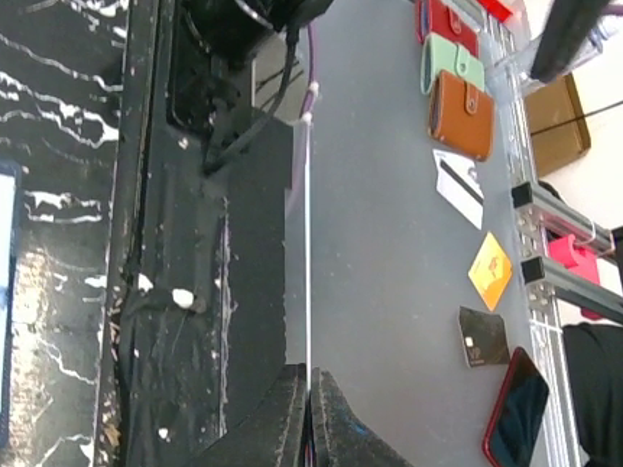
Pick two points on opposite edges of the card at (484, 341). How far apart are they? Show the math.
Physical size ~ 5.6 cm
Endpoints: (480, 313), (487, 363)
Size in the image = sqrt((487 - 480)**2 + (363 - 313)**2) = 50 px
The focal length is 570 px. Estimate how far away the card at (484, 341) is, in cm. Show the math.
Depth = focal length * physical size / size in the image = 570 * 5.6 / 50 = 63.8 cm
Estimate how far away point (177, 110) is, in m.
0.414
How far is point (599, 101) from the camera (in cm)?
236.9
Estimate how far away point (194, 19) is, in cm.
43.0
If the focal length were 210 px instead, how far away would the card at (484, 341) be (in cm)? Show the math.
Depth = focal length * physical size / size in the image = 210 * 5.6 / 50 = 23.5 cm
